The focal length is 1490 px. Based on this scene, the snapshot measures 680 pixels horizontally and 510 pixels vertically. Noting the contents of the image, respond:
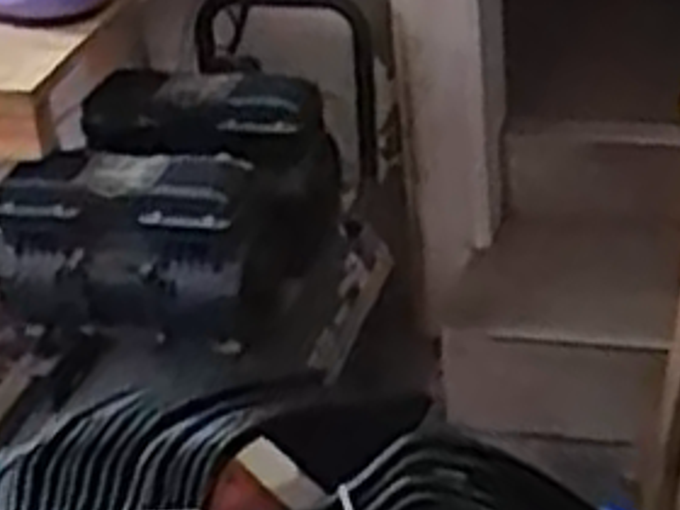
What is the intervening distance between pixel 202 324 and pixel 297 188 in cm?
21.2

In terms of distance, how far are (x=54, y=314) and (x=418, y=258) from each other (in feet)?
2.21

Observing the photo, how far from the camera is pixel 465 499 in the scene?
83.0cm

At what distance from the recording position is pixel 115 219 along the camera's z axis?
62.57 inches

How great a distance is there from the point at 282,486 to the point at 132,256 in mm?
720

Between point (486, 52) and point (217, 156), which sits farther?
point (486, 52)

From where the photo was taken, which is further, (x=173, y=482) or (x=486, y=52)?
(x=486, y=52)

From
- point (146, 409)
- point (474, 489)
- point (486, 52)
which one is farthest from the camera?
point (486, 52)

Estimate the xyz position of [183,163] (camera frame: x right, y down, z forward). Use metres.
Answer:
(-0.172, -0.100, 1.631)

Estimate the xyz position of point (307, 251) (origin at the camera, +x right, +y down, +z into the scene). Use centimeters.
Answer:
(-3.6, -0.4, 163.6)

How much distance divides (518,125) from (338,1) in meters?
0.38

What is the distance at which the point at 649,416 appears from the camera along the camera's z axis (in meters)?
1.97

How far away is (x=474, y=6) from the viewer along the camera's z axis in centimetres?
226.0

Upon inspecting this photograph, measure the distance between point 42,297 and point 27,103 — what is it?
21.9 centimetres

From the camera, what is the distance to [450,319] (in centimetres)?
214.0

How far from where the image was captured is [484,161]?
2.29 meters

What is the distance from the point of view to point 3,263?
167.2 cm

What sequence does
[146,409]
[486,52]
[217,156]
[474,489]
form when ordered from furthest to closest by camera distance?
[486,52] → [217,156] → [146,409] → [474,489]

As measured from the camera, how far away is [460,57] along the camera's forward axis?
7.489ft

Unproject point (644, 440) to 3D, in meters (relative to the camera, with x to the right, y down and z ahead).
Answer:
(0.406, 0.247, 1.991)

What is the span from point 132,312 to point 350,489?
795 millimetres

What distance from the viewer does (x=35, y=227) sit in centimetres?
162.0
